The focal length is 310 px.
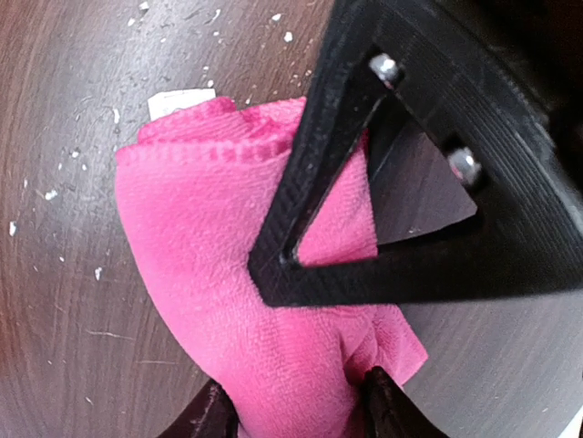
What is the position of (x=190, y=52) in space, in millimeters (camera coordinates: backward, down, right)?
(-104, -64, -41)

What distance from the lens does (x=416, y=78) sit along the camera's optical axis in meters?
0.04

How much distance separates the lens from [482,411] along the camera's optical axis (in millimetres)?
185

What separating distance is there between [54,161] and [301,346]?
123mm

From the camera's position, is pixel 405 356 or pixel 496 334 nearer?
pixel 405 356

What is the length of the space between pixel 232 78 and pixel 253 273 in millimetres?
74

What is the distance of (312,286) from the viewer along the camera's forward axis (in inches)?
2.80

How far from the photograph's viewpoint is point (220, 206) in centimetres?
7.5

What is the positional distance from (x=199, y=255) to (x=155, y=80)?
74 millimetres

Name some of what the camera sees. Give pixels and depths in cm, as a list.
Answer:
- small white label (182,99): 10.8 cm

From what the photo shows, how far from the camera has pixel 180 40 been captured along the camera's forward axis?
102mm

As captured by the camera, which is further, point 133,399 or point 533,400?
point 533,400

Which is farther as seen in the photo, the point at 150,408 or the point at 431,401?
the point at 431,401

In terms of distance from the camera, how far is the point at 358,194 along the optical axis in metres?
0.08

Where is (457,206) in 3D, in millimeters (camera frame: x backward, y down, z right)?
(-136, -5, 78)

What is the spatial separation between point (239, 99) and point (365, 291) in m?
0.09

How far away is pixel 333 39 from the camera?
0.05 meters

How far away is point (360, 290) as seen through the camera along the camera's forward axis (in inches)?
2.42
